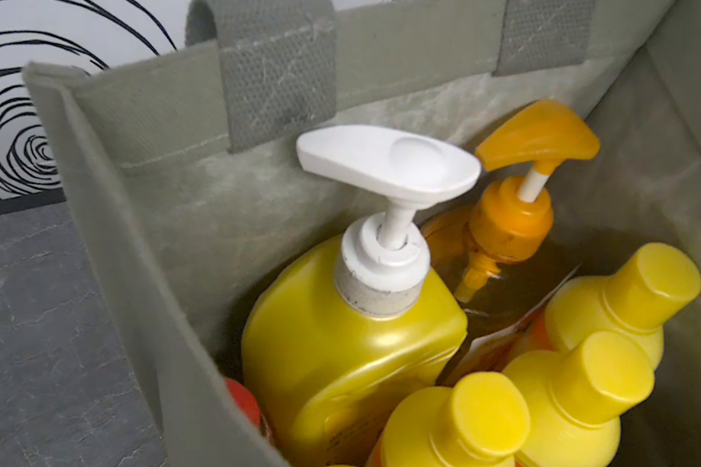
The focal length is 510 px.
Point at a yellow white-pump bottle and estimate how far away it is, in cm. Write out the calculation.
Pixel: (356, 325)
Edges: (275, 280), (465, 334)
Apparent span = √((465 - 275)² + (334 - 280)²) = 198 px
Actual span ≈ 8.3 cm
Depth = focal length · actual span / apparent span = 510 · 8.3 / 198 = 21.4 cm
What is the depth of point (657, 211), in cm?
22.3
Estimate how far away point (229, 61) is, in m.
0.135
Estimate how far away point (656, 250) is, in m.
0.210
